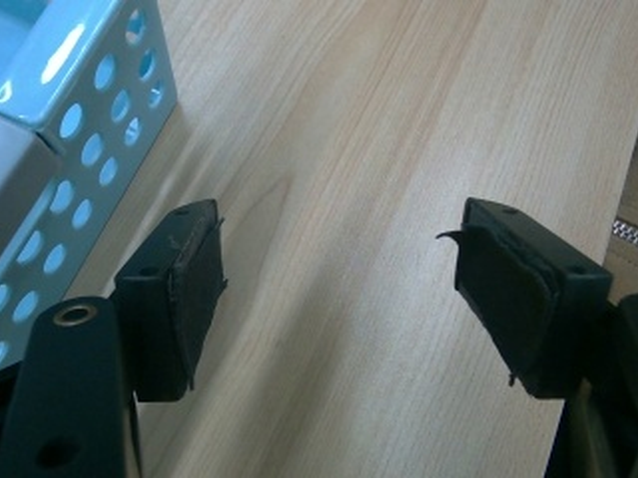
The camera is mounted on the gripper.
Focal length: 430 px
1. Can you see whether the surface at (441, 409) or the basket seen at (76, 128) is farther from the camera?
the surface at (441, 409)
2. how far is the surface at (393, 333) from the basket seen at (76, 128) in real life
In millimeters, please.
roughly 116 mm
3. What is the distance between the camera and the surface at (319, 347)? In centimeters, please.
roughly 14.9 cm
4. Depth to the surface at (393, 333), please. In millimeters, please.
roughly 154 mm
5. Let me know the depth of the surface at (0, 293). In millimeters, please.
roughly 105 mm
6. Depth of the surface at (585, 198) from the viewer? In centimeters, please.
roughly 17.8 cm
